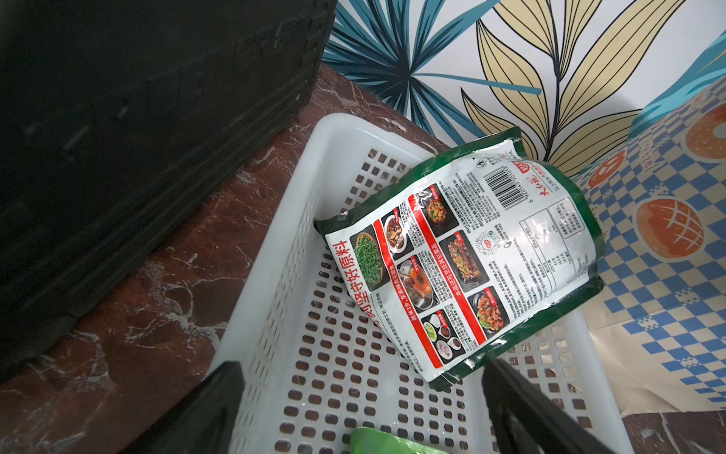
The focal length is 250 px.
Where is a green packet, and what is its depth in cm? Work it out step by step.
Position in the image: (467, 252)
Edges: (365, 312), (582, 195)
Apparent span = sqrt((582 - 365)^2 + (312 - 195)^2) = 247 px
Physical span: about 19.9 cm
Depth = focal length * physical span / apparent span = 250 * 19.9 / 247 = 20.1 cm
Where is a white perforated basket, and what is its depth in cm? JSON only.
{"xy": [331, 380], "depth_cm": 20.5}
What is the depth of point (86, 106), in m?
0.098
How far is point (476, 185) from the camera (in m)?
0.227
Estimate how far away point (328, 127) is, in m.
0.201
